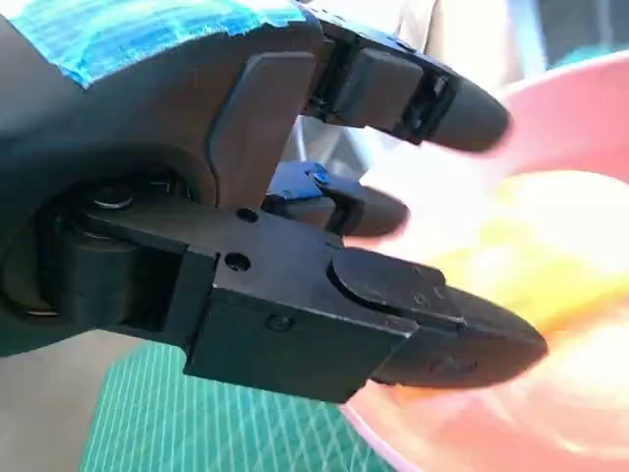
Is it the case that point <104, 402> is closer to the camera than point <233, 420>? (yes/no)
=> no
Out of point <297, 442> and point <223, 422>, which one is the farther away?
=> point <223, 422>
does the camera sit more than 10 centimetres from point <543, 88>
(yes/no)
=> yes
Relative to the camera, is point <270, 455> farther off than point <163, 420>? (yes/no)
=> no
